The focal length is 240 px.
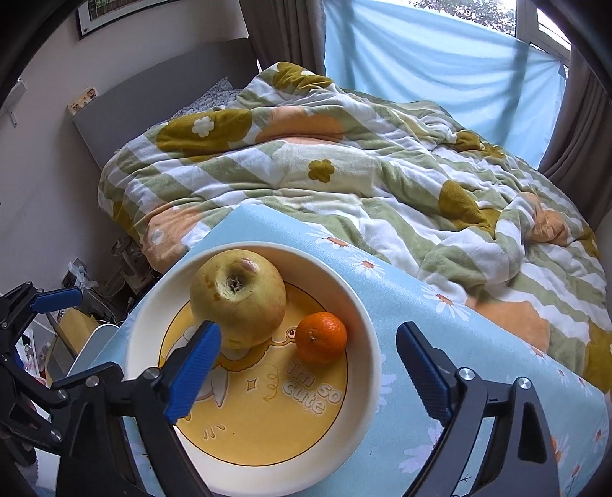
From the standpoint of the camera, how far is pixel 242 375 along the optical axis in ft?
0.530

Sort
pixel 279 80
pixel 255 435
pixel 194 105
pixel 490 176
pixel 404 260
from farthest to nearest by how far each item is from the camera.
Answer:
pixel 194 105
pixel 279 80
pixel 490 176
pixel 404 260
pixel 255 435

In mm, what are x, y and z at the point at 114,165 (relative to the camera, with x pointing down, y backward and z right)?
(-349, -588, -697)

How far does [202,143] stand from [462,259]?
0.769 metres

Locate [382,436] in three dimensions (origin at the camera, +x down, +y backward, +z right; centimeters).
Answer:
(13.0, -13.2, 5.7)

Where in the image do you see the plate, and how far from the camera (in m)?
(367, 344), 0.143 m

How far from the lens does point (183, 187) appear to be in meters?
0.586

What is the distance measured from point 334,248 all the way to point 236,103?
828 millimetres

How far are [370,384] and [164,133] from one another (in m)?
0.858

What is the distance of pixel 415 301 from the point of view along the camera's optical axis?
191 mm

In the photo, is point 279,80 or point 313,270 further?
point 279,80

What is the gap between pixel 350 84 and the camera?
108.3 cm

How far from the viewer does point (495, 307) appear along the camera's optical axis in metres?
0.325

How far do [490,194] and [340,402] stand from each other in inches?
26.78

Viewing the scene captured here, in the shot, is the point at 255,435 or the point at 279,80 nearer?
the point at 255,435

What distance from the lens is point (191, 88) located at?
2.746ft

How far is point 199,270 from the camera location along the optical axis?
148 mm

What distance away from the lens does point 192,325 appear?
0.614ft
